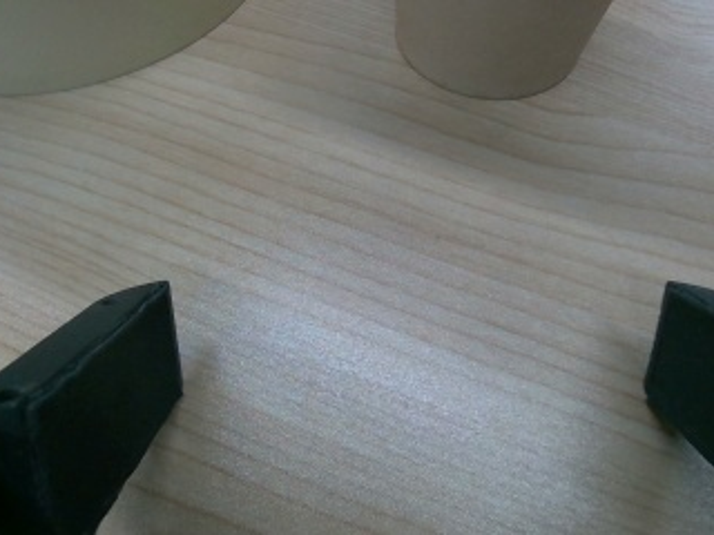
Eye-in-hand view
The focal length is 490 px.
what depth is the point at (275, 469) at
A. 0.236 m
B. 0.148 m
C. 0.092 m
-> C. 0.092 m
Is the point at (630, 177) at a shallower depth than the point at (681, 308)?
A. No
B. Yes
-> A. No
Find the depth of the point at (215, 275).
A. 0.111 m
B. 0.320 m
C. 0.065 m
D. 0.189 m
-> A. 0.111 m
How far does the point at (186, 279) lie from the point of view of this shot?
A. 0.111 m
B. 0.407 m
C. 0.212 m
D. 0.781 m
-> A. 0.111 m
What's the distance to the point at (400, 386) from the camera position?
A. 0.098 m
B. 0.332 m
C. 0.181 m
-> A. 0.098 m
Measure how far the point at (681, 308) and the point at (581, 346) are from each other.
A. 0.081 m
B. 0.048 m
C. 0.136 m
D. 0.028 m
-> D. 0.028 m
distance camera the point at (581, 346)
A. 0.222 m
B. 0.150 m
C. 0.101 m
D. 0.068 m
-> C. 0.101 m
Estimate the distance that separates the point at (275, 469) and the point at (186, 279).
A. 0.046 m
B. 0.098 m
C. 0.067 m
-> A. 0.046 m
